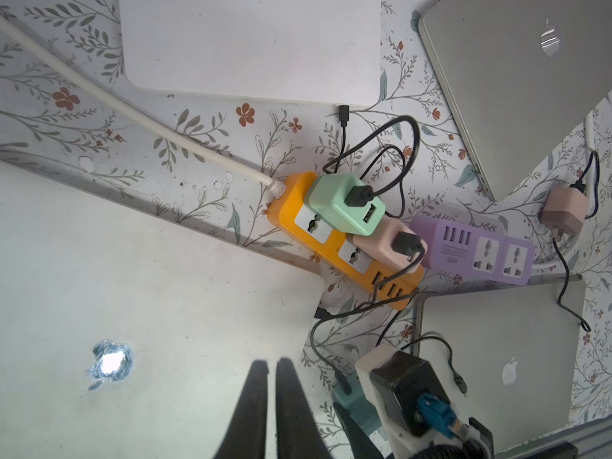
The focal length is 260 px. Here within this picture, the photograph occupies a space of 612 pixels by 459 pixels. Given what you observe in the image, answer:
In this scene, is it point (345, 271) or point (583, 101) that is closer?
point (345, 271)

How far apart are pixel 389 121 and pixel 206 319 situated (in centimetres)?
23.5

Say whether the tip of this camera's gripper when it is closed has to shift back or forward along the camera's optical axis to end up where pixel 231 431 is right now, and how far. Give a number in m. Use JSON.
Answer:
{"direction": "back", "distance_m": 0.032}

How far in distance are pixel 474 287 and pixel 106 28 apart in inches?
16.71

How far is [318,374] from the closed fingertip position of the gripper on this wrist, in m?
0.183

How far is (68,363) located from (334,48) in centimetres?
29.9

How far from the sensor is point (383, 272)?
0.244m

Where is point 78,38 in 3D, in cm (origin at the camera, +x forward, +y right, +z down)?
(15.5, -15.2, -12.1)

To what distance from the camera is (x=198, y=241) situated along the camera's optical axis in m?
0.188

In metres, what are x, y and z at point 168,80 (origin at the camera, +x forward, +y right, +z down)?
(0.168, -0.096, -0.097)

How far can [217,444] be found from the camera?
8.26 inches

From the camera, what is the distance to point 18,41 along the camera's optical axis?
13.9cm

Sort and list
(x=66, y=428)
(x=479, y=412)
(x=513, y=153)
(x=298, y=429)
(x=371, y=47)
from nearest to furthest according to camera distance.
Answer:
(x=298, y=429) < (x=66, y=428) < (x=371, y=47) < (x=513, y=153) < (x=479, y=412)

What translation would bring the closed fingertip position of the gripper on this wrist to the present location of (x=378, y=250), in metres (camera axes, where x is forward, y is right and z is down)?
(0.093, 0.060, -0.036)

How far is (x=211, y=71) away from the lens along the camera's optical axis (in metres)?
0.178

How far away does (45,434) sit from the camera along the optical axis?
0.161 m

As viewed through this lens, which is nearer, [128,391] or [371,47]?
[128,391]

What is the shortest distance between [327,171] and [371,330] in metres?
0.160

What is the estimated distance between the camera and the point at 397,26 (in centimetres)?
25.0

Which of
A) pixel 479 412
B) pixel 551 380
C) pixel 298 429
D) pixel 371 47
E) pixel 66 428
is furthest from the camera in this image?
pixel 551 380

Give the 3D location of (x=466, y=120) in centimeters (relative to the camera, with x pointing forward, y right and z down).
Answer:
(28.0, 16.2, -10.5)

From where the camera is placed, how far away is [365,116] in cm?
24.7

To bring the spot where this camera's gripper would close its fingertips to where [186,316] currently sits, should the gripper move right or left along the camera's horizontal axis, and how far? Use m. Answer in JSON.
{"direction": "left", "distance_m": 0.082}

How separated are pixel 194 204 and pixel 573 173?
0.478 meters

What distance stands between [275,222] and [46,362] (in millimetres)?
184

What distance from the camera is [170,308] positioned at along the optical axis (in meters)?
0.184

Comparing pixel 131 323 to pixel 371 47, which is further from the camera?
pixel 371 47
